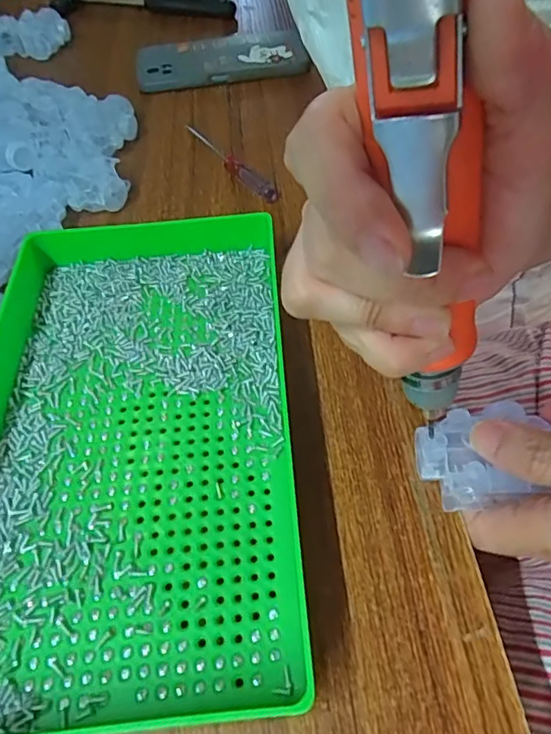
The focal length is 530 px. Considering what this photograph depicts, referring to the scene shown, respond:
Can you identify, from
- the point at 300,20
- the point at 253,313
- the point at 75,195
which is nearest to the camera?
the point at 253,313

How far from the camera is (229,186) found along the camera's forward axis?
1.282 ft

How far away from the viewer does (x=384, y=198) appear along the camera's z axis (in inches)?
4.92

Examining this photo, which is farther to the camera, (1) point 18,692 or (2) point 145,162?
(2) point 145,162

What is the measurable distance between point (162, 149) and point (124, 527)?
308 millimetres

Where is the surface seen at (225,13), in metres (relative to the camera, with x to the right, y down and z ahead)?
(-0.055, -0.387, 0.540)

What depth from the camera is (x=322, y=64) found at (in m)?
0.413

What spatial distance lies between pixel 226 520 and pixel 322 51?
37.2cm

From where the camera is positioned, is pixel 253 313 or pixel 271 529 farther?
pixel 253 313

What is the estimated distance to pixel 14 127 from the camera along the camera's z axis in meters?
0.397

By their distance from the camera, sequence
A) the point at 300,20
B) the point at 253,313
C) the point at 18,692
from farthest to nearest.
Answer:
the point at 300,20 → the point at 253,313 → the point at 18,692

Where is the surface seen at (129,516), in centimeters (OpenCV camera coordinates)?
(-6.4, 6.5, 24.8)

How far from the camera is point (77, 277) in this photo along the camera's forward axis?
1.084ft

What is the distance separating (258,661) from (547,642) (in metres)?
0.198

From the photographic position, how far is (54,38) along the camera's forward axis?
0.508 m

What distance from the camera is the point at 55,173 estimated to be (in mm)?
377

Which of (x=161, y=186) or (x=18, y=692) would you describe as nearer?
(x=18, y=692)

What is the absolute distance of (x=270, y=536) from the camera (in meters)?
0.240

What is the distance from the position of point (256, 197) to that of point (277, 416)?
0.613ft

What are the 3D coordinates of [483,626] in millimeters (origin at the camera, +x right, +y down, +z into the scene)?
(86, 105, 224)

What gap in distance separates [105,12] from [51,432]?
0.528 meters

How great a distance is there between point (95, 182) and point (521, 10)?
327mm

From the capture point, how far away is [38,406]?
281 millimetres
